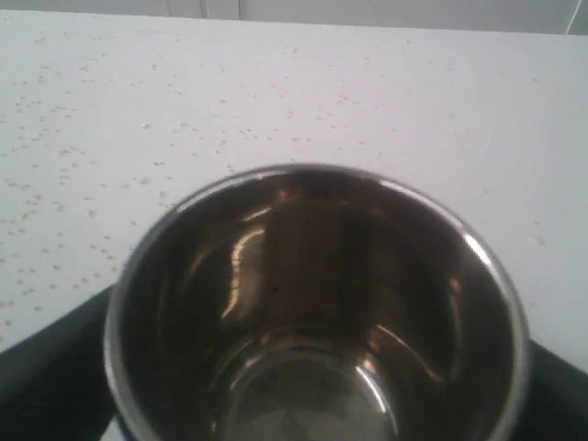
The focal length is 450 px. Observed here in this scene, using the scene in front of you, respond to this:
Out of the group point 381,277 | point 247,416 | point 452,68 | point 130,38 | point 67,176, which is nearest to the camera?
point 381,277

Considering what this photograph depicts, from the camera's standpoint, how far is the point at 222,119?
0.831 feet

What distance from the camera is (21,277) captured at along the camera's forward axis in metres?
0.175

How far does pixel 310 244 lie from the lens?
0.114 metres

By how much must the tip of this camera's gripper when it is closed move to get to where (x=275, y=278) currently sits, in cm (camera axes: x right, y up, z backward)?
(-0.4, 1.1, -0.2)

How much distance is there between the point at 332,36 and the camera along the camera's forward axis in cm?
33.2

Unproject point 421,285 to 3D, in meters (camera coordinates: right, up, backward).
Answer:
(0.029, -0.019, -0.102)

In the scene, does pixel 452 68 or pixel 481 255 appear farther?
pixel 452 68

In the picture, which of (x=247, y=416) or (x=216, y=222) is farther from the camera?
(x=247, y=416)

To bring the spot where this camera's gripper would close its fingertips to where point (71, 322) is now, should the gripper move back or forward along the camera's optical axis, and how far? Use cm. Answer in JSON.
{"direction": "back", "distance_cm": 2.8}

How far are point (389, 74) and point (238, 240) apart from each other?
21.8 cm

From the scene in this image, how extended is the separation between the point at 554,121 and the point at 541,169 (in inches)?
1.89

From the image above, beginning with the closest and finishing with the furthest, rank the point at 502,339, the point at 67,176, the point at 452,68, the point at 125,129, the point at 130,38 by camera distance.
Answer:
the point at 502,339, the point at 67,176, the point at 125,129, the point at 452,68, the point at 130,38

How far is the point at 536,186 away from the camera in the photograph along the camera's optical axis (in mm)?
215

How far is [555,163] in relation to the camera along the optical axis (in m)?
0.227

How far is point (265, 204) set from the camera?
0.342ft

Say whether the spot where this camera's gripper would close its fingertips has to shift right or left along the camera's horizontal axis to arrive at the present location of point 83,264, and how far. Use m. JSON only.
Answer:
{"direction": "left", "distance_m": 0.082}

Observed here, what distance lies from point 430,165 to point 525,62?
0.137 meters

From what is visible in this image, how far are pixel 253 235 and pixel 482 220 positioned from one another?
5.07 inches

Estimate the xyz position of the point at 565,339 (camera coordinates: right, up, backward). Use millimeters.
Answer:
(94, -47, -157)

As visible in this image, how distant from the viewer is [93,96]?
0.269 metres

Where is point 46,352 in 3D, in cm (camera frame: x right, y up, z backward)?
(-4.4, -2.7, -8.1)

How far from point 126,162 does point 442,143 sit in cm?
16.2

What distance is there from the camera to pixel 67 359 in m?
0.083

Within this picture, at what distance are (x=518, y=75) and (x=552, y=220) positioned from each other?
13.1 centimetres

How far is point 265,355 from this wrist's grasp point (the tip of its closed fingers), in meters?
0.028

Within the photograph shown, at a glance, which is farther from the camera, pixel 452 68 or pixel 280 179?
pixel 452 68
